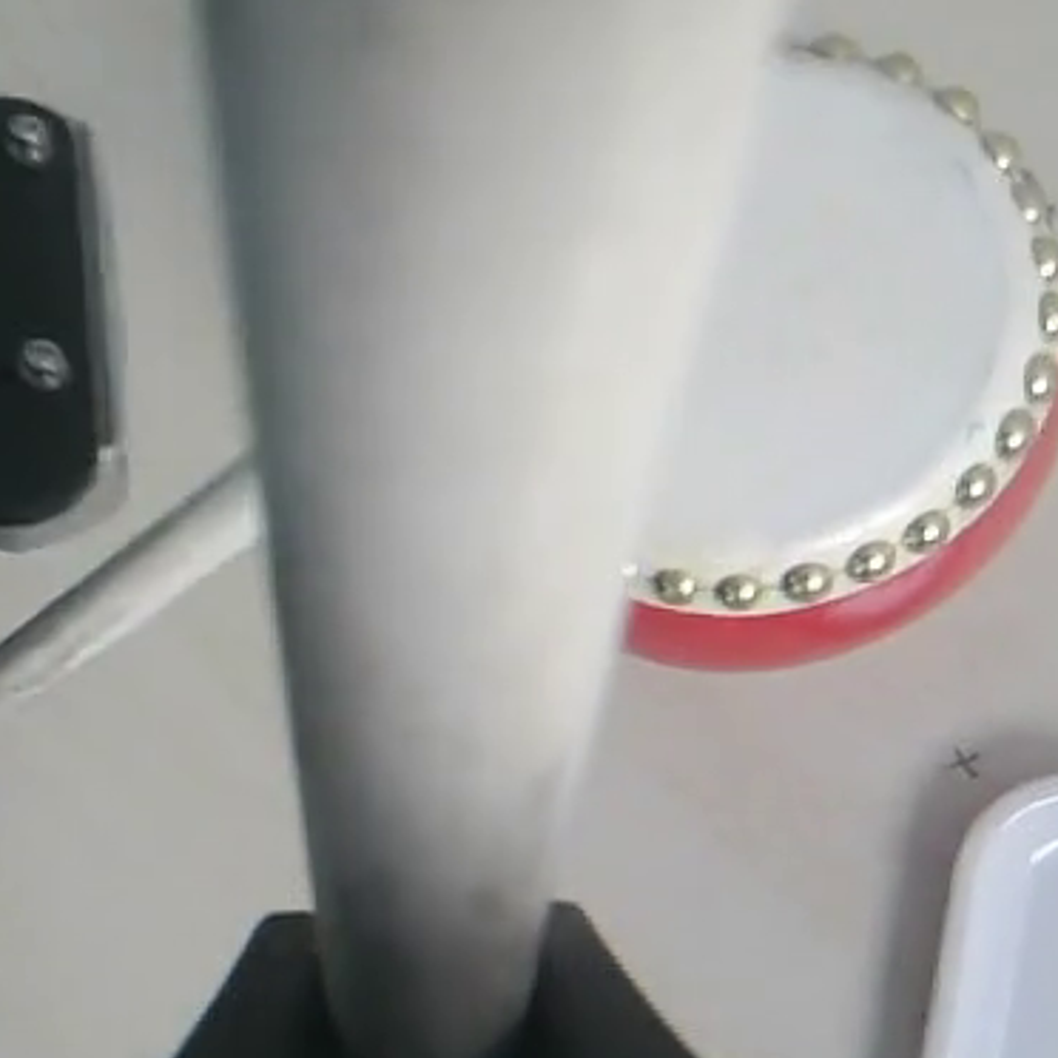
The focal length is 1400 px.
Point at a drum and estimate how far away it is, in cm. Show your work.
Position in the image: (885, 368)
Edges: (798, 662), (963, 91)
Span in the image = sqrt((963 - 798)**2 + (662 - 91)**2) = 594 px
Physical span ~ 12.2 cm
Depth = focal length * physical span / span in the image = 1400 * 12.2 / 594 = 28.8 cm
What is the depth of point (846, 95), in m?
0.287
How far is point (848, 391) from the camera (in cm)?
27.6
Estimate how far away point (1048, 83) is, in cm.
38.0
